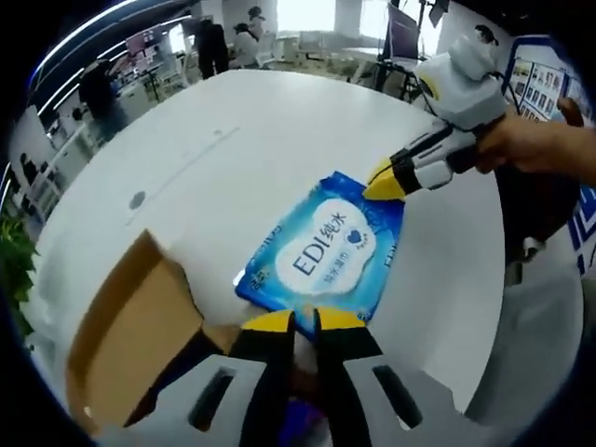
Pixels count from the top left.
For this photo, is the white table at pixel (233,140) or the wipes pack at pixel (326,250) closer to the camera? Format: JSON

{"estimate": "wipes pack"}

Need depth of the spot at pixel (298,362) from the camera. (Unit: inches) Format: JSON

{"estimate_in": 5.9}

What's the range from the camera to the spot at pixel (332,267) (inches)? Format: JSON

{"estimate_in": 6.6}

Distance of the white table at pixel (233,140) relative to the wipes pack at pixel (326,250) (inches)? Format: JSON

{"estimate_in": 11.3}

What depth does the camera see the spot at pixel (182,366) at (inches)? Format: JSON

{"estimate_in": 3.3}

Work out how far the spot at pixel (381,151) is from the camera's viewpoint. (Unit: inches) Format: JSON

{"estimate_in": 12.6}

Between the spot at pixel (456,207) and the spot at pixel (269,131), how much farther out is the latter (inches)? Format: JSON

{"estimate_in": 3.6}

